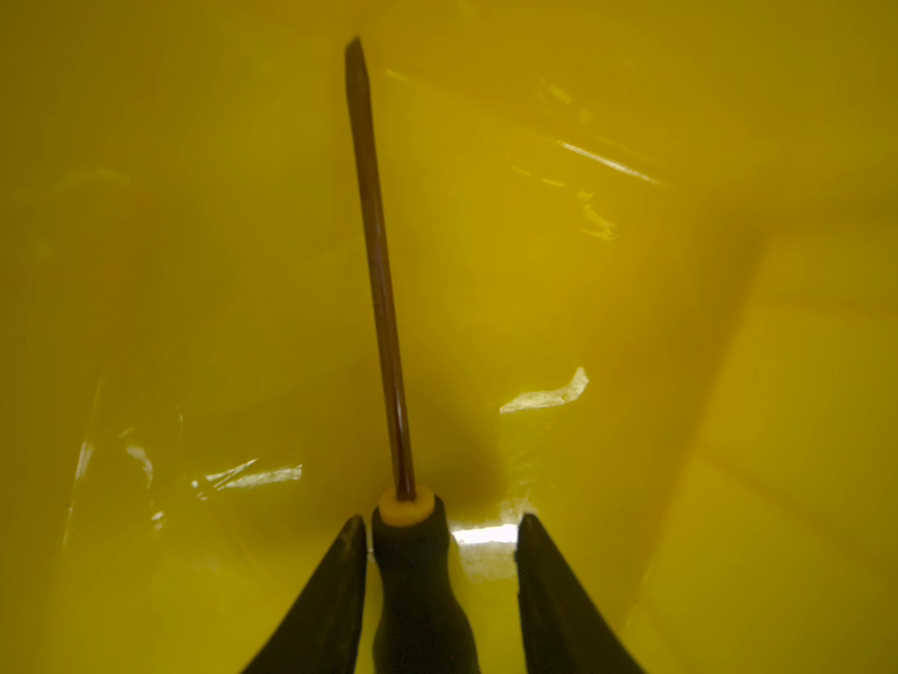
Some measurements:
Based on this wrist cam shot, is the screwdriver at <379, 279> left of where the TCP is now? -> Yes.
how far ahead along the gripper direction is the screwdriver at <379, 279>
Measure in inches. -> Approx. 0.6 in.
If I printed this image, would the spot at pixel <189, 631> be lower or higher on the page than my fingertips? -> Lower.
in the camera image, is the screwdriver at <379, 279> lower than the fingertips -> No.
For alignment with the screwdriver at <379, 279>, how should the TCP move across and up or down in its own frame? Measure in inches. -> Left by 0.6 in, up by 2.4 in.
